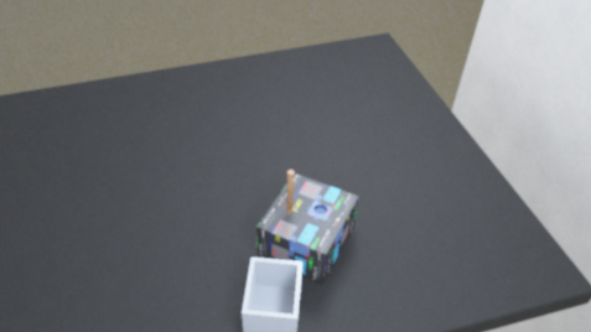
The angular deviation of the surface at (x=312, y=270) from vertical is 0°.
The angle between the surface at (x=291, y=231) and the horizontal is 0°.
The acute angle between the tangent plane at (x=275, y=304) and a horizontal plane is 0°.
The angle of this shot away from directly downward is 46°.
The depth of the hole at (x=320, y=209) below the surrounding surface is 7 millimetres.
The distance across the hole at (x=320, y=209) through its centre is 16 millimetres.
